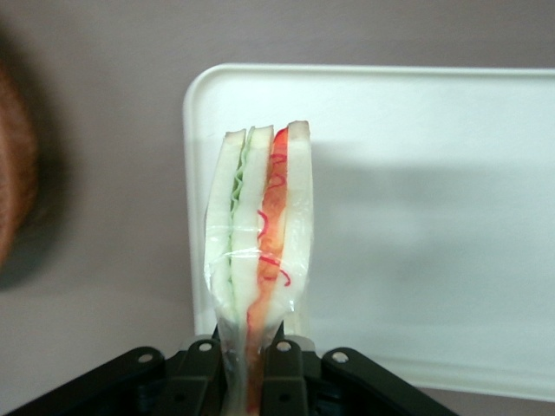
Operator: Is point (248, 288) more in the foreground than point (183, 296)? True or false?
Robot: true
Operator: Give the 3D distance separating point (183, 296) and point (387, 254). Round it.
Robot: about 8 inches
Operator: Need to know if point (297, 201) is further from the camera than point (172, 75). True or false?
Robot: false
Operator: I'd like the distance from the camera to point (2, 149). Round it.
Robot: about 9 inches
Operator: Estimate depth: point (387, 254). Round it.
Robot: about 11 inches
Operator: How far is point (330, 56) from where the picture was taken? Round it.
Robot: about 10 inches
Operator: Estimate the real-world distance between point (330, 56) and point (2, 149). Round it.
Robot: about 10 inches
